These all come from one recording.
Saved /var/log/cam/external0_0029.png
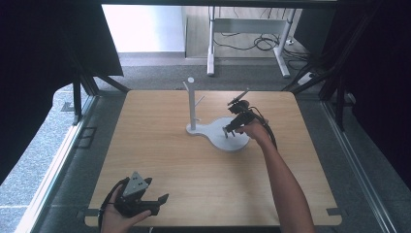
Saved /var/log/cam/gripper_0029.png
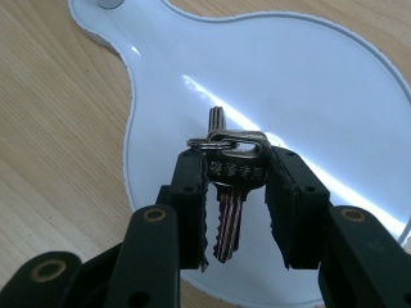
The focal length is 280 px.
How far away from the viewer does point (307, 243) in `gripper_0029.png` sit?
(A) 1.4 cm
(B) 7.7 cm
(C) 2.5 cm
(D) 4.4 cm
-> (B)
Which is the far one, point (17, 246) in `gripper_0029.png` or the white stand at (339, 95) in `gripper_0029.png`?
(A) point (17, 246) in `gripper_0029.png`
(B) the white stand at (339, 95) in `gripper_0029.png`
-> (A)
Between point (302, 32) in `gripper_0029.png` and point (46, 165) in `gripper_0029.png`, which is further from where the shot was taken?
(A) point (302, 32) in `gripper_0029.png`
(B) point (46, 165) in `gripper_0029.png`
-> (B)
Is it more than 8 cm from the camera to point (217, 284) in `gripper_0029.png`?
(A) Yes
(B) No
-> (A)
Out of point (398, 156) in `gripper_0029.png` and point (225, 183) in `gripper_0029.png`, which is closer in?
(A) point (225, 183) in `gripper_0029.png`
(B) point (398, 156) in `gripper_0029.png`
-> (A)
